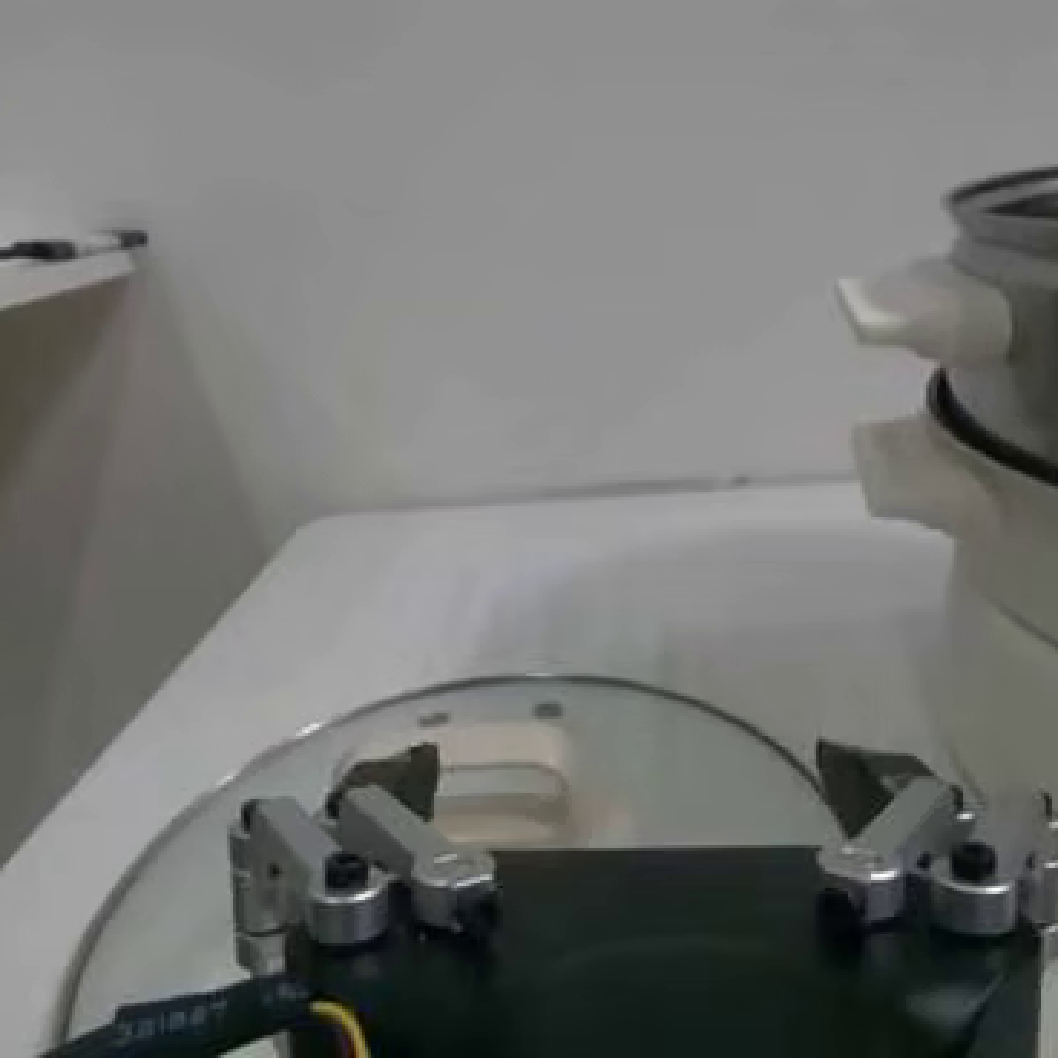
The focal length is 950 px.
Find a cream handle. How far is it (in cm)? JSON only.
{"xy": [927, 309], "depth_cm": 29.4}
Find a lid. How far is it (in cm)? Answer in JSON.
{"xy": [691, 766], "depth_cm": 39.7}
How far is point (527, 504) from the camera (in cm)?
70.1
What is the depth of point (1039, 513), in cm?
28.2
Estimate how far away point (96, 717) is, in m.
0.847
